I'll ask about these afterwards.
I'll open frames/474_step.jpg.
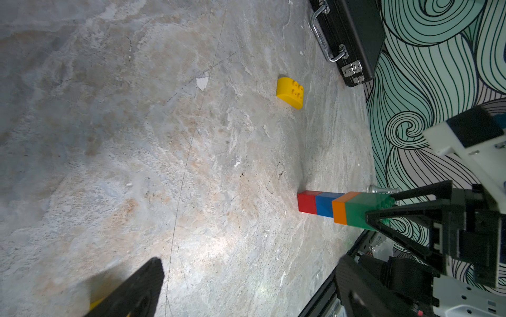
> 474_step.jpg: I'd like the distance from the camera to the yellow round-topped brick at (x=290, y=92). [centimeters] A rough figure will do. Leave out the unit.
32
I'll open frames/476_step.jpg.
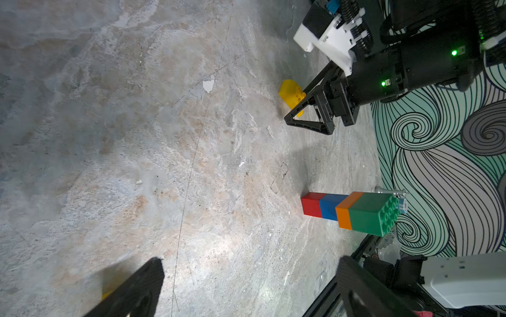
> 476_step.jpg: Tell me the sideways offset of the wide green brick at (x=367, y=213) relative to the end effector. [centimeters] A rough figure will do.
right by 16
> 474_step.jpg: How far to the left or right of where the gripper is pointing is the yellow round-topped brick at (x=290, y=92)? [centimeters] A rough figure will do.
right by 7
